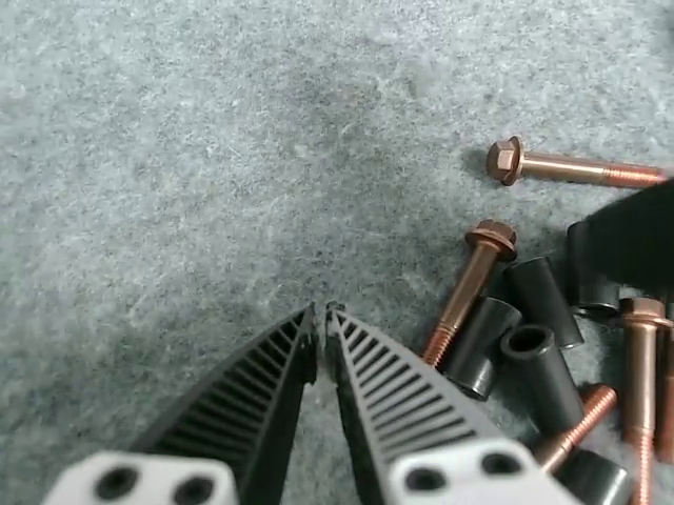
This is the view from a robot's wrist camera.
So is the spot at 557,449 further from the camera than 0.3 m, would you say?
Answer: No
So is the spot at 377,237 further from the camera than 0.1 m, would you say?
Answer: Yes
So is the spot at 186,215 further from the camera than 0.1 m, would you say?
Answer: Yes
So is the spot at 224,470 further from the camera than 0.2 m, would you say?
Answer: No
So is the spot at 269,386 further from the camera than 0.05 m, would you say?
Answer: Yes
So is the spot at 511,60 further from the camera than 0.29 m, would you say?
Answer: No
